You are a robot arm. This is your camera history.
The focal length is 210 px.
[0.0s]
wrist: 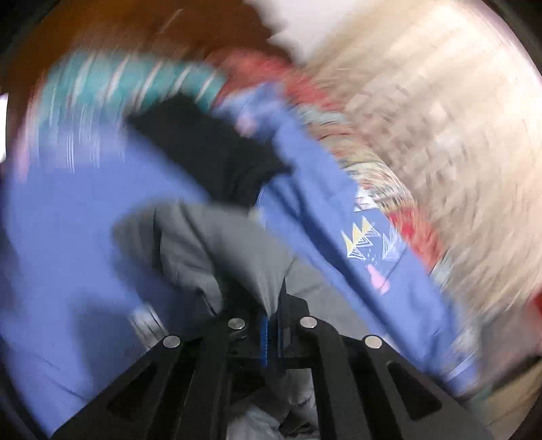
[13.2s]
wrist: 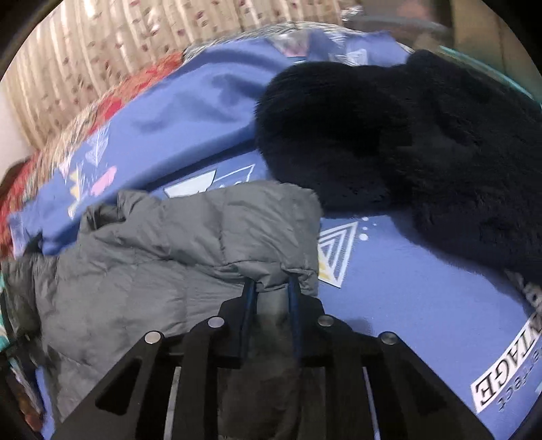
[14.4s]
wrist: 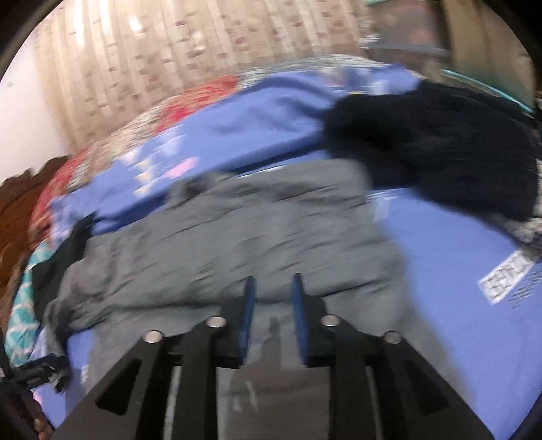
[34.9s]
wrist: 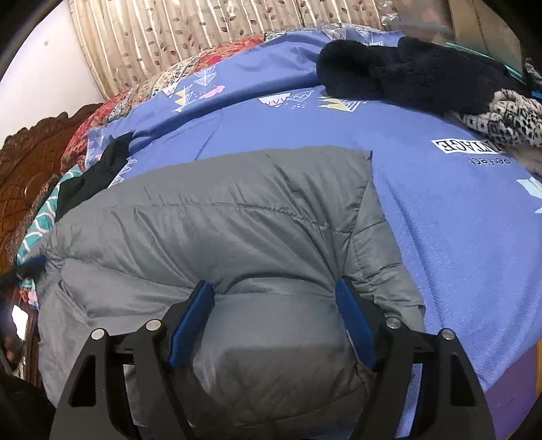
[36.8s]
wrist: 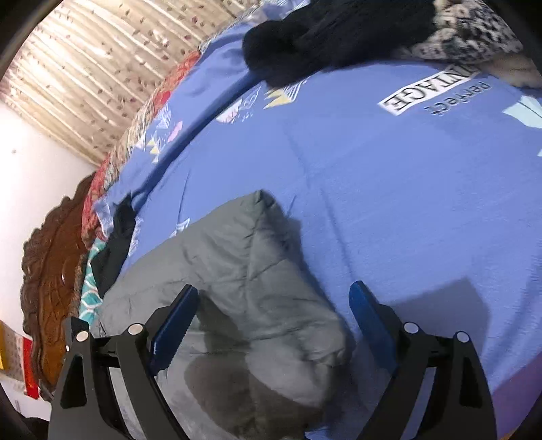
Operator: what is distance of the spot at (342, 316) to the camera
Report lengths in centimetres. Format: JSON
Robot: {"result_cm": 12.0}
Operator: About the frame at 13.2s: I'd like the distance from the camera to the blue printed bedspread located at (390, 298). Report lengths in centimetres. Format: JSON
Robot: {"result_cm": 13.8}
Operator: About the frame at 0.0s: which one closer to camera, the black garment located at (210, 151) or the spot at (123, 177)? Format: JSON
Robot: {"result": "spot at (123, 177)"}
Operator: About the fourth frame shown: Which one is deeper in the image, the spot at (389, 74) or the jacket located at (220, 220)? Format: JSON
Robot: {"result": "spot at (389, 74)"}
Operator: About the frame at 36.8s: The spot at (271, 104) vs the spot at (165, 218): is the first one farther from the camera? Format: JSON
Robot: {"result": false}
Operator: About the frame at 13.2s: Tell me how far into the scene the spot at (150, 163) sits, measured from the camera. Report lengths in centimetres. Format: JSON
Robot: {"result_cm": 27.8}
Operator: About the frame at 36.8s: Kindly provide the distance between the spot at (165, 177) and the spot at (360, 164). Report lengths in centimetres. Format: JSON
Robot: {"result_cm": 59.6}
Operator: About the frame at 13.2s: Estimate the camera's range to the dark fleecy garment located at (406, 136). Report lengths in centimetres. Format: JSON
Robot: {"result_cm": 13.3}
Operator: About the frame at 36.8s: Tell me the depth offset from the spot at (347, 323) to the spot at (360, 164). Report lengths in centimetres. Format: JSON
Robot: {"result_cm": 4.3}
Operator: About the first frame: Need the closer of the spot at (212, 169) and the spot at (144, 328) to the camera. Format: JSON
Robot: {"result": "spot at (144, 328)"}
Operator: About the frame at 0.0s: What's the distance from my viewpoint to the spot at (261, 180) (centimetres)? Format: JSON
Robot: {"result_cm": 43.4}
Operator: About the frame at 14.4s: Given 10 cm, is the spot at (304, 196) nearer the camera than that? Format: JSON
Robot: {"result": false}
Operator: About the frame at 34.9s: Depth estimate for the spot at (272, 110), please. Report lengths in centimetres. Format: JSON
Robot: {"result_cm": 40.3}
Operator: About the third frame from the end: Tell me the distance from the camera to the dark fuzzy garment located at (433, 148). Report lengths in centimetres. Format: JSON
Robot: {"result_cm": 19.9}
